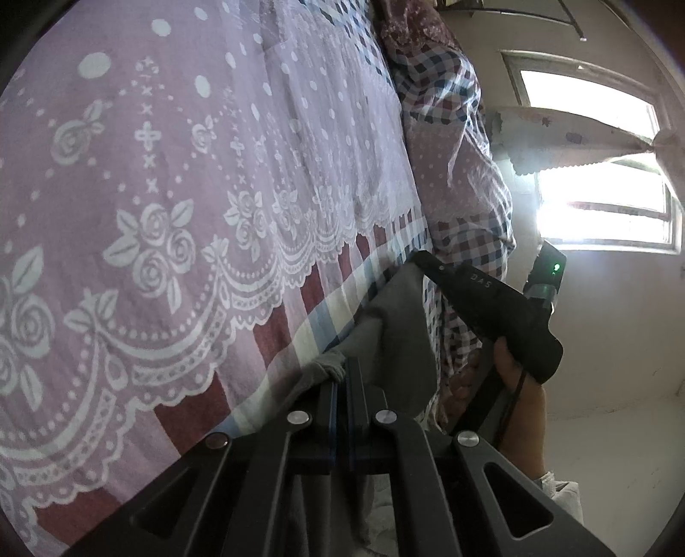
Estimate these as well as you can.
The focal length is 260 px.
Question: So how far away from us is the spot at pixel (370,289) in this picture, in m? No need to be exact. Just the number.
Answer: 0.23

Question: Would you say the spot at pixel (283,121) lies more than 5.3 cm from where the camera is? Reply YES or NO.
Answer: YES

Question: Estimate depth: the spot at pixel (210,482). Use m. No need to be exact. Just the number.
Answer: 0.05

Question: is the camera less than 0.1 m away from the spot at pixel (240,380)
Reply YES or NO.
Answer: YES

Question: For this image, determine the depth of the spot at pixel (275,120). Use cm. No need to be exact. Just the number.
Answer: 11

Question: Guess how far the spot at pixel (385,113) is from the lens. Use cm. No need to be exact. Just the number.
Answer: 32

